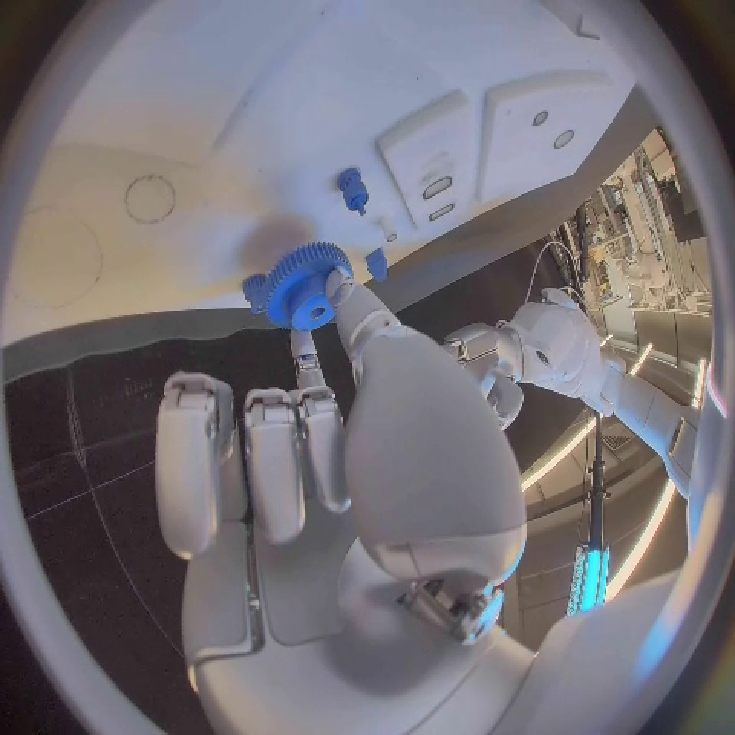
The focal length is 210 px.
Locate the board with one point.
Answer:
[184,107]

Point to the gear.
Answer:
[302, 285]

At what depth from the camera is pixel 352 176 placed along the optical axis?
0.318 feet

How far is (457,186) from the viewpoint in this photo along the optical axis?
126mm

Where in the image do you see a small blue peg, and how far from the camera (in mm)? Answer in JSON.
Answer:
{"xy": [354, 190], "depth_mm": 98}

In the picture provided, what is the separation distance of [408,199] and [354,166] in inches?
2.02

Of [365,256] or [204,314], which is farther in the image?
[365,256]

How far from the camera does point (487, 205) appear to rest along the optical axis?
17.8cm

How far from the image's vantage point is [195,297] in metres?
0.126

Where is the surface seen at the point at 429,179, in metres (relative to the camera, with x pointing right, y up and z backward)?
(0.046, 0.101, -0.113)

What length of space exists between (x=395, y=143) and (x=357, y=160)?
0.022 meters

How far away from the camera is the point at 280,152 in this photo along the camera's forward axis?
0.069 meters

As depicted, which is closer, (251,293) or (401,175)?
(401,175)

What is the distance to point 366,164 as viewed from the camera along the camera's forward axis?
0.096m

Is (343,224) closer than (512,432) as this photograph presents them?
Yes

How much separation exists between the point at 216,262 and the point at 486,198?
8.99 inches

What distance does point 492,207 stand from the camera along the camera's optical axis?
18.4cm

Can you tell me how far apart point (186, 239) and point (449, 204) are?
192 mm

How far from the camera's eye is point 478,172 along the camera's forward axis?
117mm

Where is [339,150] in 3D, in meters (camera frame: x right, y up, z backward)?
(-0.011, 0.086, -0.081)
